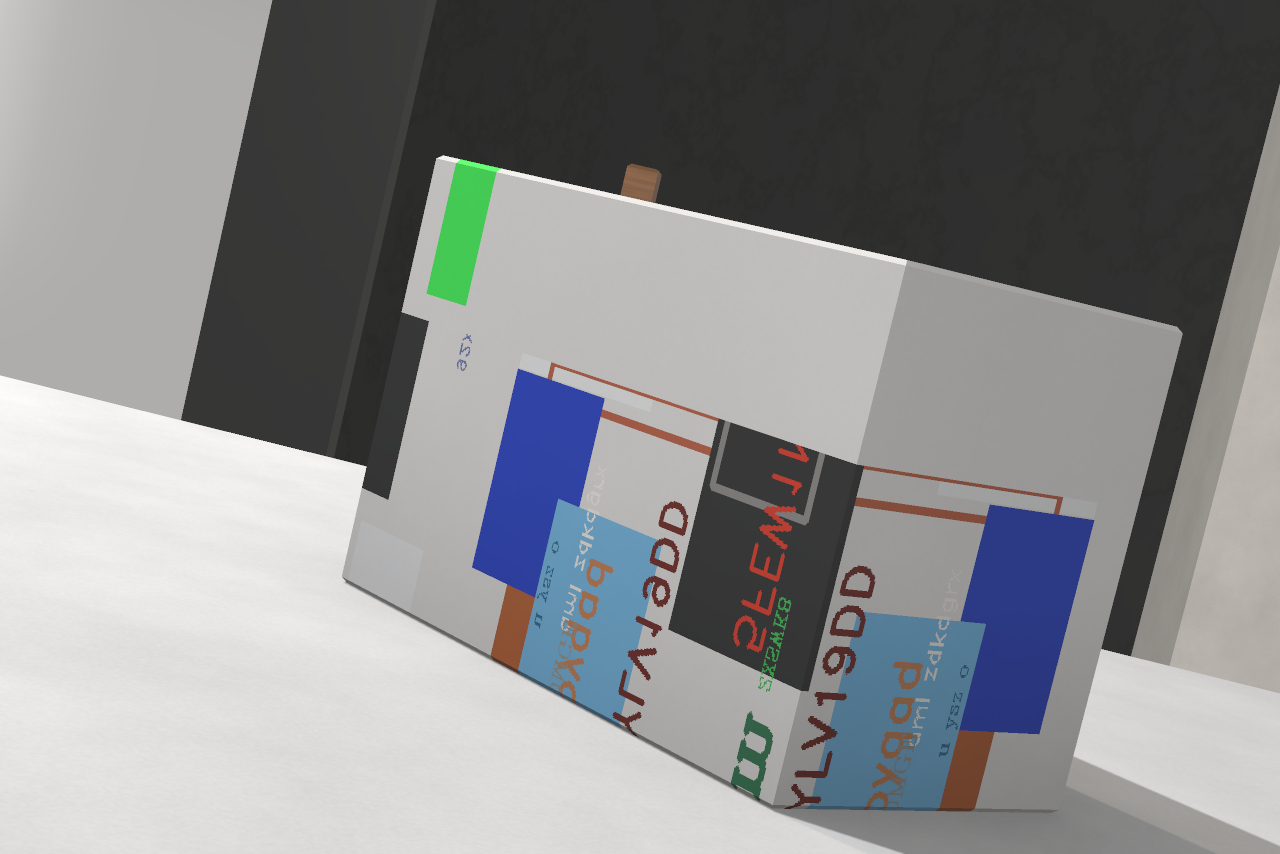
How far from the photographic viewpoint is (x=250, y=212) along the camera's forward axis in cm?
344.7

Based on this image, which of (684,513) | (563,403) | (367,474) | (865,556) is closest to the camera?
(865,556)

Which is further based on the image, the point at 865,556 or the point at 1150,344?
the point at 1150,344

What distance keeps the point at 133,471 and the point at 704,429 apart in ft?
0.59

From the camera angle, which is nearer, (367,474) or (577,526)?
(577,526)

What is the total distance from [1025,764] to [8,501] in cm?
18.9

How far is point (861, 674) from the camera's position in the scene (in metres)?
0.32

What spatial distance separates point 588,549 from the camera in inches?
13.77

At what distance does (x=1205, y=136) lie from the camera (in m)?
3.33

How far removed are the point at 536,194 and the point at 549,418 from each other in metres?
0.04

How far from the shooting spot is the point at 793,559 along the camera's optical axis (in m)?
0.31

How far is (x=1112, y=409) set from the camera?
338 millimetres

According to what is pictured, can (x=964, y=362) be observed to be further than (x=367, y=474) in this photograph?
No

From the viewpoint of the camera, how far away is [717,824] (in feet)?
0.97

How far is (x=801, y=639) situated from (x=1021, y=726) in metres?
0.05

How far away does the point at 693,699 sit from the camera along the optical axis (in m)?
0.33

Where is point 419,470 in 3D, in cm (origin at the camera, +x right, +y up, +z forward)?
(-3.9, -0.8, 38.8)

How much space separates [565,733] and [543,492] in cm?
4.8

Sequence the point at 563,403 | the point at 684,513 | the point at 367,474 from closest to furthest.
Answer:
the point at 684,513 < the point at 563,403 < the point at 367,474

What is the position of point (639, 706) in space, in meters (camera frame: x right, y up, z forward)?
(0.000, -0.042, 0.336)

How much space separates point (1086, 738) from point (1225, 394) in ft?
3.96

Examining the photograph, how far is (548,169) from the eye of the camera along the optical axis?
4.63 meters

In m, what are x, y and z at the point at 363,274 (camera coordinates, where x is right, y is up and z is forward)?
(-0.429, 0.237, 3.436)
